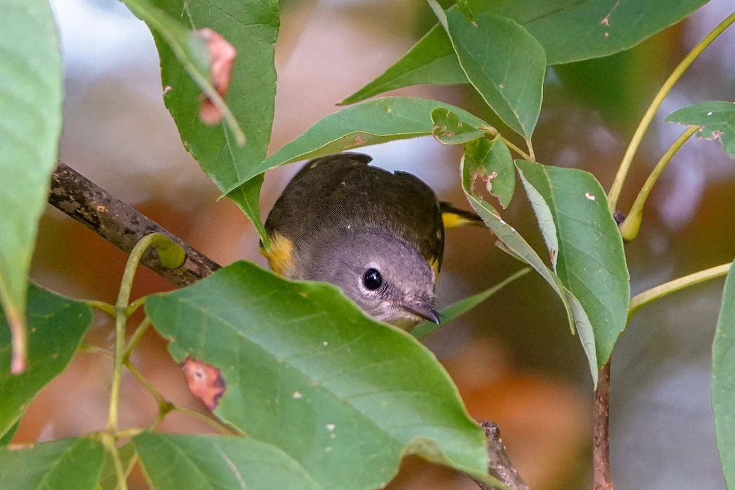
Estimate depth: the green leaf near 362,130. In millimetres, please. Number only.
251
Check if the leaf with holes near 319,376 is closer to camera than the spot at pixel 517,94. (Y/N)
Y
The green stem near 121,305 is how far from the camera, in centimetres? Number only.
23.0
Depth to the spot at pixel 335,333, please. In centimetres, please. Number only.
21.6
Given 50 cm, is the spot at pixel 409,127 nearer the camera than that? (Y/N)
Y
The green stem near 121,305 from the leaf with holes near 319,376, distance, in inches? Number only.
1.9
